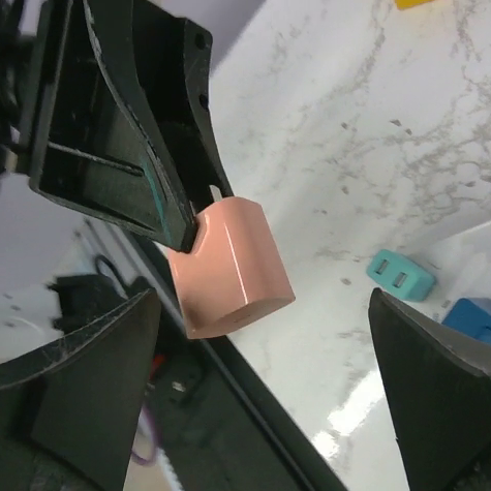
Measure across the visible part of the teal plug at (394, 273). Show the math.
Physical size ~ 5.1 cm
Endpoints: (373, 259), (427, 295)
Size in pixels = sqrt((427 - 373)**2 + (295 - 259)**2) = 65 px
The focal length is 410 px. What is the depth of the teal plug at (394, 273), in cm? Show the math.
Depth = focal length * physical size / size in pixels = 410 * 5.1 / 65 = 32.2 cm
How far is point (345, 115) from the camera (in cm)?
48.3
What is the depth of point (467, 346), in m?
0.091
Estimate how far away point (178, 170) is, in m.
0.196
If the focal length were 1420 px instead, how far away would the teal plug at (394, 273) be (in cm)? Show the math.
Depth = focal length * physical size / size in pixels = 1420 * 5.1 / 65 = 111.4 cm
